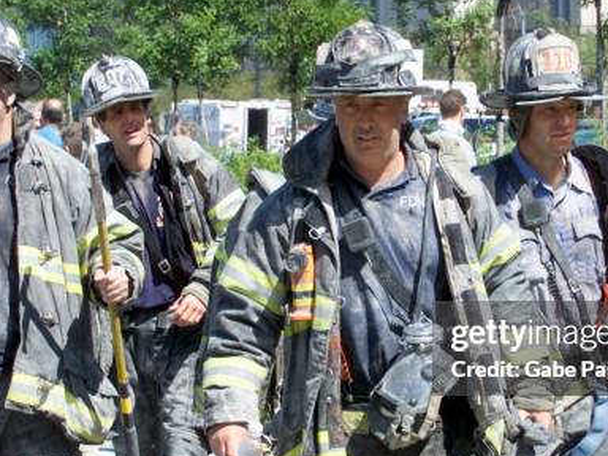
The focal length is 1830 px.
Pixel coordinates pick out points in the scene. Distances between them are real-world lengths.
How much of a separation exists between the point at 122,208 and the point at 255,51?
2352 centimetres

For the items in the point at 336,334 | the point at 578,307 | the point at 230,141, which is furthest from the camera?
the point at 230,141

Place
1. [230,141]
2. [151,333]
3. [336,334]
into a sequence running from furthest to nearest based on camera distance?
[230,141] → [151,333] → [336,334]

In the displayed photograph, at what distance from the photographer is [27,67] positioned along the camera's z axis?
6.02 metres

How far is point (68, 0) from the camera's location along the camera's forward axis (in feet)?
136

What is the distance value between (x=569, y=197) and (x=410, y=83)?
1.17 metres

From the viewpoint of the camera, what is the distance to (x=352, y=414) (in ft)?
16.4

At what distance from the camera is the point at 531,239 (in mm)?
5872

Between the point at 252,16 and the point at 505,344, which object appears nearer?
the point at 505,344

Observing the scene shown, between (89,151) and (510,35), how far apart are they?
34.4 feet

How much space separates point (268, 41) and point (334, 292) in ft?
81.7

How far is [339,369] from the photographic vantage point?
16.2 ft

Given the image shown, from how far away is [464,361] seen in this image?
499cm

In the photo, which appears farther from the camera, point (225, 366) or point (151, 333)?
point (151, 333)

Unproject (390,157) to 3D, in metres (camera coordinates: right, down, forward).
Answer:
(0.24, -0.20, 5.14)

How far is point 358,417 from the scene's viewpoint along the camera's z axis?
4.99 m

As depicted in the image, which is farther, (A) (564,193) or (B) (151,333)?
(B) (151,333)

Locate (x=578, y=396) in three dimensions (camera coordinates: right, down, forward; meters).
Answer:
(0.88, 0.54, 5.86)

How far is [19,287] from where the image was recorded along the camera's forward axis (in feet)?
19.0

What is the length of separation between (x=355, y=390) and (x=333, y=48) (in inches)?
37.8

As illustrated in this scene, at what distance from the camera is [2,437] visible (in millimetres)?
5792

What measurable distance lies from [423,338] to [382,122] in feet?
2.07

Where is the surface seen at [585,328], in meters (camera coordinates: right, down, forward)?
(0.90, 0.32, 5.83)
